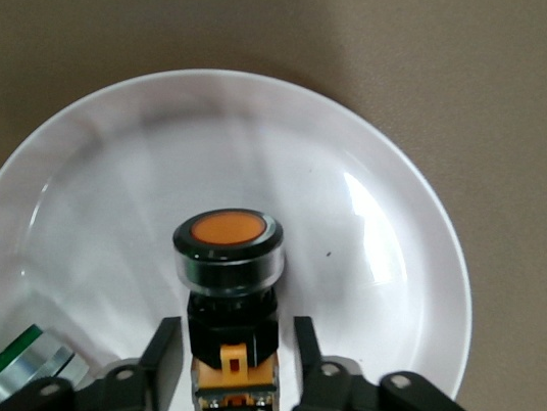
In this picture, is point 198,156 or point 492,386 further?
point 492,386

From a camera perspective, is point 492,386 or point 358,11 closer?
point 358,11

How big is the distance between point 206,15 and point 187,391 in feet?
0.489

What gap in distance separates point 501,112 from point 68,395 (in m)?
0.165

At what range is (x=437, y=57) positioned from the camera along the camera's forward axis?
13.7cm

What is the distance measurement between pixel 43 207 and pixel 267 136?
0.088 metres

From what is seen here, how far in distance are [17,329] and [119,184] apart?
7.0cm

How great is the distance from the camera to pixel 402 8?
13.4 centimetres

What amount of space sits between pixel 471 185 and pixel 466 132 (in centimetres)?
2.0

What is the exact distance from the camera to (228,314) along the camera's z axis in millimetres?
121

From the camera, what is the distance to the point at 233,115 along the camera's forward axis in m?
0.137

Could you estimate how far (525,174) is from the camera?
0.482 ft

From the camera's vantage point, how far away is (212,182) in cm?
14.6

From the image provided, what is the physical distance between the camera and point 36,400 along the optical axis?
0.335ft

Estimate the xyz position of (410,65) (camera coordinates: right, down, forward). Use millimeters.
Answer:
(48, -49, 138)

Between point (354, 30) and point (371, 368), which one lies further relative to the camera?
point (371, 368)

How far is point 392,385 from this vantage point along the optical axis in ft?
0.352

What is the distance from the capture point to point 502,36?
135 millimetres

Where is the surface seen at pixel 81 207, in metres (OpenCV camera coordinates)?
(-0.073, 0.001, 0.148)

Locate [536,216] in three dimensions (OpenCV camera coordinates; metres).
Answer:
(0.099, 0.004, 0.151)

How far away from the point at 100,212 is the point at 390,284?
0.115m
